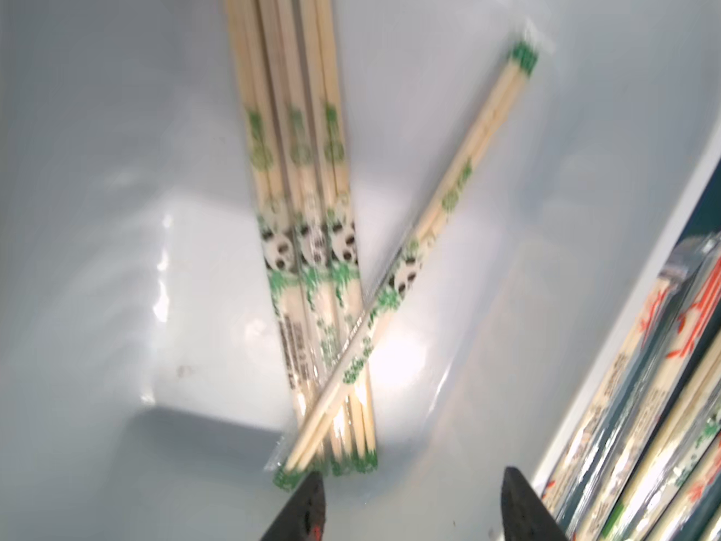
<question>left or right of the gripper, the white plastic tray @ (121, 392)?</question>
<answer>left</answer>
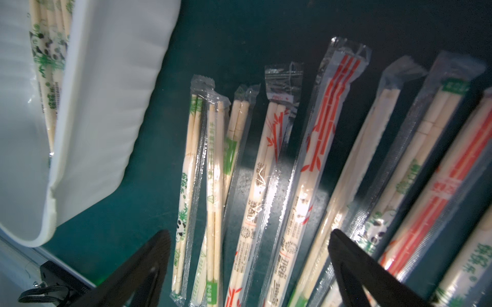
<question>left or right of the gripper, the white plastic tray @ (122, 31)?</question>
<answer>left</answer>
